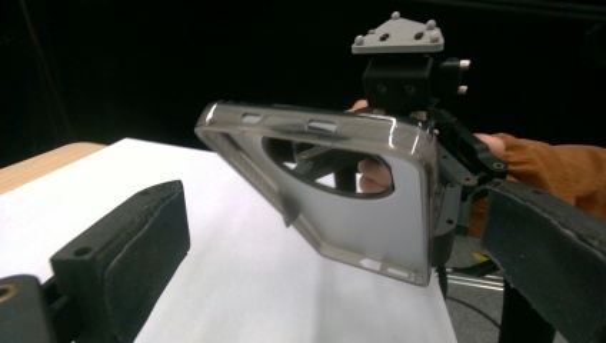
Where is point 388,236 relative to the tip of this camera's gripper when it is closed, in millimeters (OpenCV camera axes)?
(34, 26, 45)

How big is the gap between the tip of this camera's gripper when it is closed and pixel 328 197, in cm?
3.5

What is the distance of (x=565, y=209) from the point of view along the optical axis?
0.226 feet

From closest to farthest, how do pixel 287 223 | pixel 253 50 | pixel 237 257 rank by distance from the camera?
pixel 287 223, pixel 237 257, pixel 253 50

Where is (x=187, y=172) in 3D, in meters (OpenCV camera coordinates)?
(-0.173, 0.001, 0.464)

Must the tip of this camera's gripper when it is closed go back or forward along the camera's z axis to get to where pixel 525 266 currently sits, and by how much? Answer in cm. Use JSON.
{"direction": "back", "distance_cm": 3.9}

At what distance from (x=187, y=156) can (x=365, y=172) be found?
374 millimetres

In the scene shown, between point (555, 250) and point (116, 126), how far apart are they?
1513mm

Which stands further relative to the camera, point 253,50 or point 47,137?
point 47,137

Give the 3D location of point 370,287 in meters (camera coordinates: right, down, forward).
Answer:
(0.063, 0.109, 0.289)

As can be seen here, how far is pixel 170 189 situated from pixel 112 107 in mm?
1432

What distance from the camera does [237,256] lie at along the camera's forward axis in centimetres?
31.0

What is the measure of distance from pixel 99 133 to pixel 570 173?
1.545 meters

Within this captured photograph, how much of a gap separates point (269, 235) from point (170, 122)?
1059 millimetres

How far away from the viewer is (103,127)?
51.83 inches

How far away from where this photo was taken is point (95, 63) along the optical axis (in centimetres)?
121.4

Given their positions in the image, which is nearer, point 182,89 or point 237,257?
point 237,257

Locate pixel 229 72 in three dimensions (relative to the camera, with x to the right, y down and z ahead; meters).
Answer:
(-0.265, -0.357, 1.111)

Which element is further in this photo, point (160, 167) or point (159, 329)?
point (160, 167)

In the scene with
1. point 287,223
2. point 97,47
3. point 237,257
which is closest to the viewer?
point 287,223

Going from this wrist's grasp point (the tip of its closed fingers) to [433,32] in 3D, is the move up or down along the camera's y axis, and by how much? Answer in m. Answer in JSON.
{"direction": "up", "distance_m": 0.091}

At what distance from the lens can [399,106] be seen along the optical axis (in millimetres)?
210

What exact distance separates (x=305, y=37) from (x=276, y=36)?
98mm

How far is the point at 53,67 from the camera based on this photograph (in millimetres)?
1157

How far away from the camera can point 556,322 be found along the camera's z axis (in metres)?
0.067

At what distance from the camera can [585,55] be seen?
82.0cm

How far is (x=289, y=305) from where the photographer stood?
0.862ft
